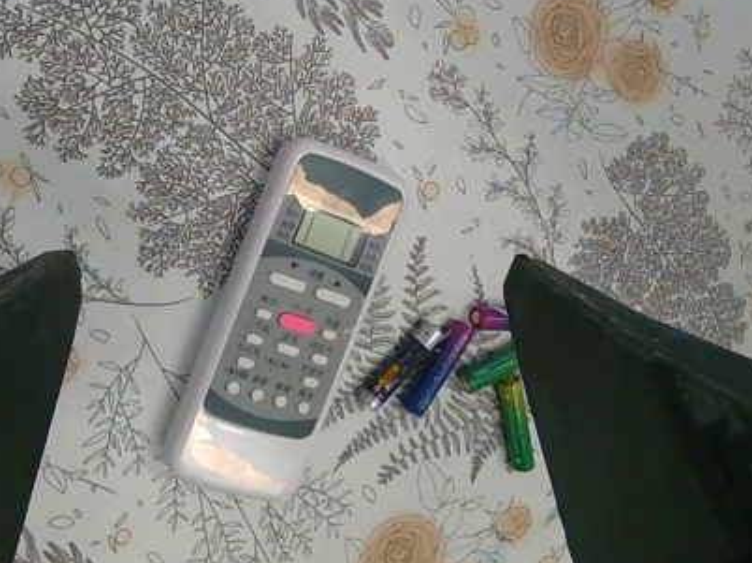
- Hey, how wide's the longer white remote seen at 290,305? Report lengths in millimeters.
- About 52 mm.
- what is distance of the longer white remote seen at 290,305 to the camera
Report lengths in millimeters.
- Its depth is about 269 mm.
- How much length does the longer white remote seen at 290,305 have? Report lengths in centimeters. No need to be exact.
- Roughly 13 cm.
